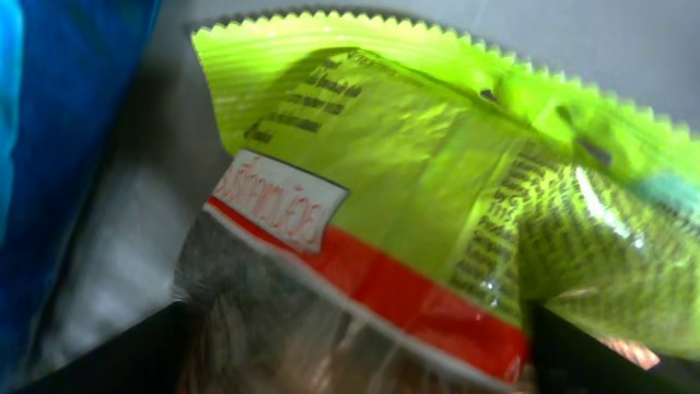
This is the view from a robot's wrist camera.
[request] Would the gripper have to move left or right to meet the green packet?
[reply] right
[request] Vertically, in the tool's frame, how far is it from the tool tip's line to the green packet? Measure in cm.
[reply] up 4.0 cm
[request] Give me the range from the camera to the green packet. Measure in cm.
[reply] 7.7 cm
